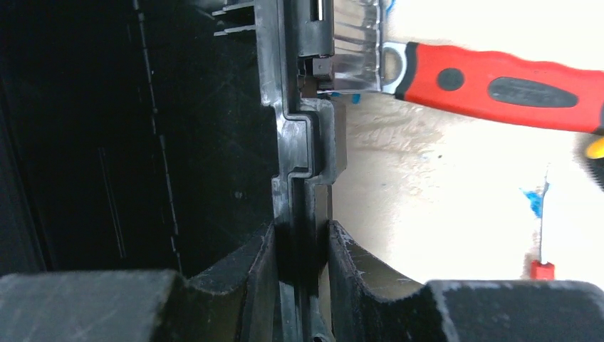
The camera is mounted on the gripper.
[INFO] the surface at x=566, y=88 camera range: 16 centimetres.
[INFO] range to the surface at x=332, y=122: 11 centimetres.
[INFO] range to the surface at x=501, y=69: 17 centimetres.
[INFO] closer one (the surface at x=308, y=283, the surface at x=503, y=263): The surface at x=308, y=283.
